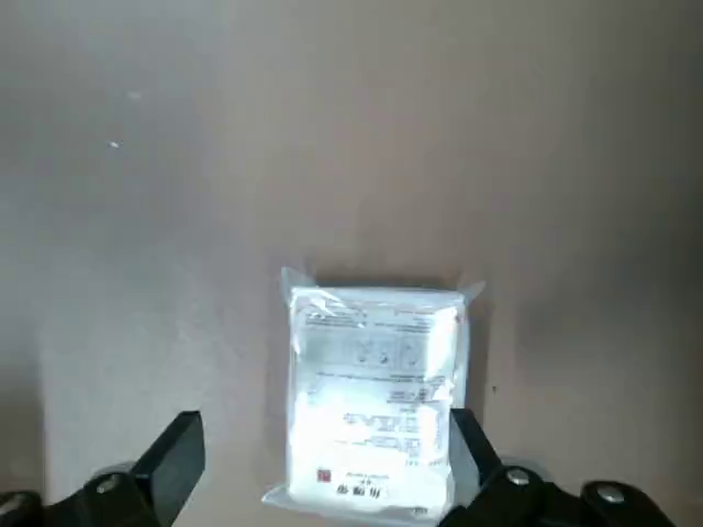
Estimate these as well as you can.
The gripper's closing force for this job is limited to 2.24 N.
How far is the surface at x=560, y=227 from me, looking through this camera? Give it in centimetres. I'd estimate 17.5 cm.
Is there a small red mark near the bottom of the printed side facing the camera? Yes, there is.
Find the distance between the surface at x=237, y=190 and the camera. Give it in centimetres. The camera is 19.4 cm from the surface at x=237, y=190.
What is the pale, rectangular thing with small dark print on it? A packet in clear plastic
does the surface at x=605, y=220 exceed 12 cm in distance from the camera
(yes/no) yes
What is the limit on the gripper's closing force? The closing force is limited to 2.24 N.
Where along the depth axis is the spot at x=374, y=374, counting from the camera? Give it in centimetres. Depth: 17.8 cm.
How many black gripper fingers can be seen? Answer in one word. Two
